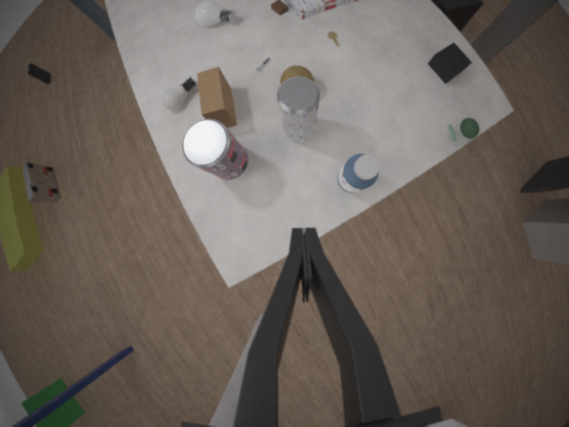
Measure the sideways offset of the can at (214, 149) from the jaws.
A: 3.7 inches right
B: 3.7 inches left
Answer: B
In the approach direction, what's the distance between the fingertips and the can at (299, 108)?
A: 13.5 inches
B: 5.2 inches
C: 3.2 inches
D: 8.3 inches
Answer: D
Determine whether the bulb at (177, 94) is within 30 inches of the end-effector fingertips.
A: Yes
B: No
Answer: A
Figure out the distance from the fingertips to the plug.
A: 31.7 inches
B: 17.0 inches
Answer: B
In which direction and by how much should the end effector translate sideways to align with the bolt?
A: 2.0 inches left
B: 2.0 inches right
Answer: A
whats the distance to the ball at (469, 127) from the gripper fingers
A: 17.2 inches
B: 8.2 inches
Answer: A
